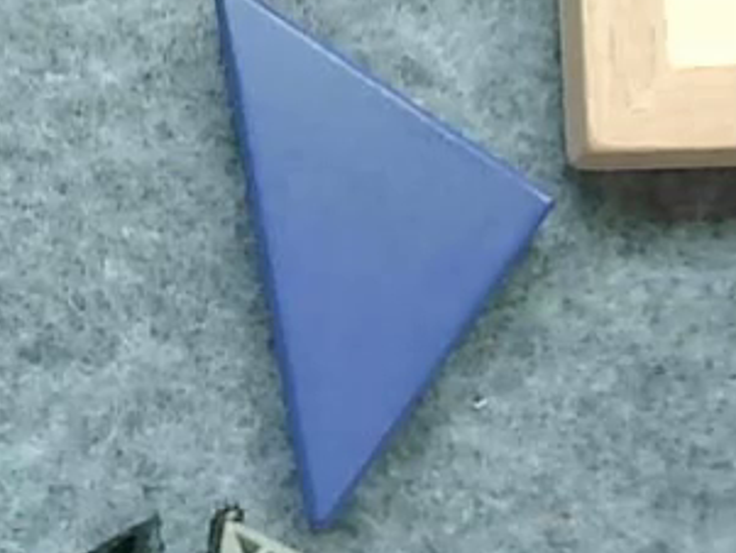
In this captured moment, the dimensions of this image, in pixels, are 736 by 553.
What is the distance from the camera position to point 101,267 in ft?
0.439

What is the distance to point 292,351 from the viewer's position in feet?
0.413

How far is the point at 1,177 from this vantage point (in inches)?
5.30

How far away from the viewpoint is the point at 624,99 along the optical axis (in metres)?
0.134

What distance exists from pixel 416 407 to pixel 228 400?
2.3cm

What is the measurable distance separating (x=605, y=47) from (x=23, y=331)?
0.076 meters

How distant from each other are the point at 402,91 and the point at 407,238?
0.073 feet

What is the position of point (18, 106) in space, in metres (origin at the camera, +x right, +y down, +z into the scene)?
(-0.043, -0.021, 0.136)

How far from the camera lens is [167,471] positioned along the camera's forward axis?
130 mm

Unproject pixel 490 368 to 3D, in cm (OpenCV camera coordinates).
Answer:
(1.5, 1.1, 13.6)

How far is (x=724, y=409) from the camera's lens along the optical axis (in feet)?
0.451

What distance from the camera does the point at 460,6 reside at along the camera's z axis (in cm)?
14.3

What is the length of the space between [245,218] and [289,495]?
34 millimetres

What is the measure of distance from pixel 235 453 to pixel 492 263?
0.123ft

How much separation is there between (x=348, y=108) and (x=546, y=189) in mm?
27

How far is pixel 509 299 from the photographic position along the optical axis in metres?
0.138

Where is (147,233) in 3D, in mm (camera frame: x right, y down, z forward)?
(-27, -5, 135)

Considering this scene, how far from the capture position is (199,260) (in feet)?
0.443
